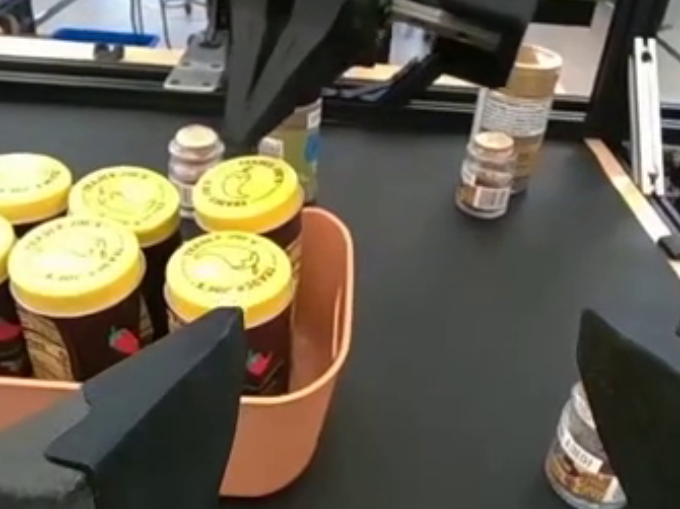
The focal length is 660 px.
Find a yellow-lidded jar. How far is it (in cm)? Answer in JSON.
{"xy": [74, 258], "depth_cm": 25.0}
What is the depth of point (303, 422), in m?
0.261
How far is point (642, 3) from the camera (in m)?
0.595
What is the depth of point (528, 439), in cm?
33.7
